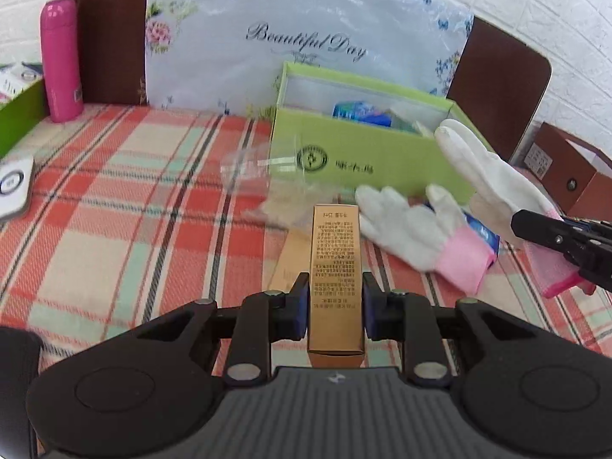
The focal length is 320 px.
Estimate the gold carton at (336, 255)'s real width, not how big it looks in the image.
0.9 inches
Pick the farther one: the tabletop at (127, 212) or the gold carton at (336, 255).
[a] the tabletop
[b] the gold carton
a
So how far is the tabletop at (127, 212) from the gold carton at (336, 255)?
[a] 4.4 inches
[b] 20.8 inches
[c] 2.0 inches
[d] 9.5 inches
d
